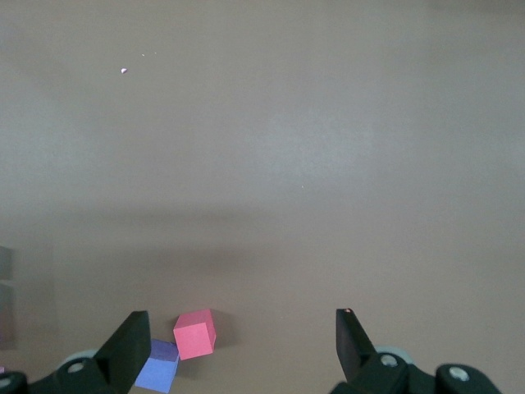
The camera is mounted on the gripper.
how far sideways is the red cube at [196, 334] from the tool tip The lateral offset of the red cube at [196, 334] from the gripper fingertips is 106mm to the left.
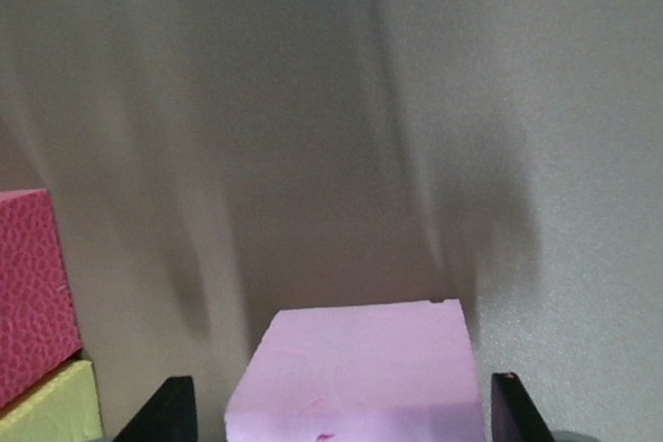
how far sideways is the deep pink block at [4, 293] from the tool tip The lateral offset of the deep pink block at [4, 293] from the gripper fingertips is 104mm to the left.
